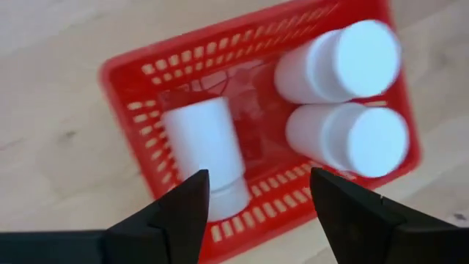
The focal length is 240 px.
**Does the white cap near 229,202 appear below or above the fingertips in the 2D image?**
below

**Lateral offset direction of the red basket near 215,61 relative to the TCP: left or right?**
left

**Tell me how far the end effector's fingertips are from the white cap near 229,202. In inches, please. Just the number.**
1.3

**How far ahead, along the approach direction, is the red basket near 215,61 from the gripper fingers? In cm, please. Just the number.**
5.9

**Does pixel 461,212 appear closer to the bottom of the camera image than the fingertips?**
yes

